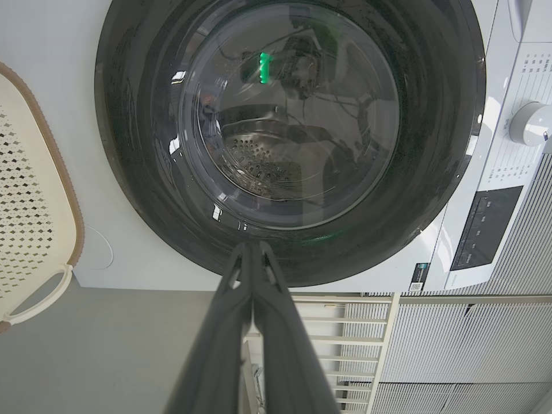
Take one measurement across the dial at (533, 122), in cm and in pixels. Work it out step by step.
True span ≈ 4.8 cm
Endpoints: (527, 145), (539, 103)
Apparent span = √((539 − 527)² + (145 − 103)²) = 44 px
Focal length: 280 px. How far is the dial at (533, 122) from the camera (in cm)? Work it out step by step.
Depth = focal length × true span / apparent span = 280 × 4.8 / 44 = 30.5 cm
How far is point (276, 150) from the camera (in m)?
0.41
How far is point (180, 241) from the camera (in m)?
0.42
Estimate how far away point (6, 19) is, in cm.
33.0
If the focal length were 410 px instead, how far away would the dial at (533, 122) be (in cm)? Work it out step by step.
Depth = focal length × true span / apparent span = 410 × 4.8 / 44 = 44.7 cm
